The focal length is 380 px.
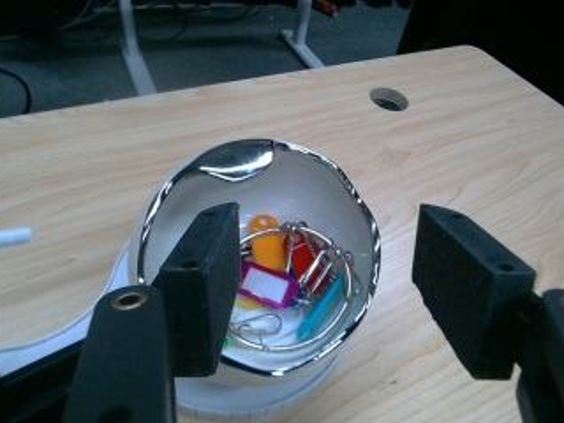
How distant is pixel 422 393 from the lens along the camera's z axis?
9.80 inches

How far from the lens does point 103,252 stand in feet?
0.927

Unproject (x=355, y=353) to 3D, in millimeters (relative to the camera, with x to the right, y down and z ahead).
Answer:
(50, 97, 260)

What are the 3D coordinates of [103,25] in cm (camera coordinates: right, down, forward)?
(-79.4, -82.7, 170.9)

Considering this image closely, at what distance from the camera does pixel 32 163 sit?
326 millimetres

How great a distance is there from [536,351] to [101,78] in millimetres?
1673

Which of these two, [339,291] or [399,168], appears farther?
[399,168]

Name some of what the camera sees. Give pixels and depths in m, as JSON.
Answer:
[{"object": "bowl", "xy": [184, 187], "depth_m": 0.199}]

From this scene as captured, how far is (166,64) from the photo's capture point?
1590 mm

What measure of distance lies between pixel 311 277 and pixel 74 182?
21.5 cm

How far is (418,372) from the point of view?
0.257m

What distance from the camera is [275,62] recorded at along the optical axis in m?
1.725

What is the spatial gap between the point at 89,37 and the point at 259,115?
5.201 feet

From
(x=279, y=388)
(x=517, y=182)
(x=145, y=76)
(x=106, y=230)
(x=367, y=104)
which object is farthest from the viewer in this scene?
(x=145, y=76)

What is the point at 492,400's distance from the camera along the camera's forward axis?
0.252m

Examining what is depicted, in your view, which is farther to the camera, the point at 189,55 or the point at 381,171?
the point at 189,55

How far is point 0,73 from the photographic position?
140.4 centimetres

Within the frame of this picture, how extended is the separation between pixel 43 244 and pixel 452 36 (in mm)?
1443
